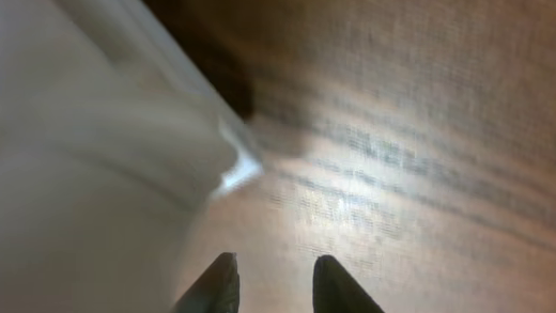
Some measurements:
Q1. depth check: the surface at 170,191 vs the surface at 17,20, which is farther
(A) the surface at 170,191
(B) the surface at 17,20
A1. (A) the surface at 170,191

Q2. The surface at 443,300 closer than the surface at 330,102?
(A) No
(B) Yes
A2. (A) No

Q3. depth check: the surface at 416,69 vs the surface at 306,239, which is farther
(A) the surface at 416,69
(B) the surface at 306,239
A3. (B) the surface at 306,239

Q4. Find the distance between the surface at 443,300 and the surface at 306,239.
(A) 0.25 metres
(B) 0.43 metres
(C) 0.14 metres
(D) 0.08 metres
A4. (D) 0.08 metres

Q5. Depth to the surface at 79,100, please.
(A) 0.25 metres
(B) 0.15 metres
(C) 0.40 metres
(D) 0.09 metres
A5. (D) 0.09 metres

Q6. Estimate how far the surface at 330,102 lies from the surface at 79,100 in the physical scene.
(A) 0.07 metres
(B) 0.13 metres
A6. (A) 0.07 metres

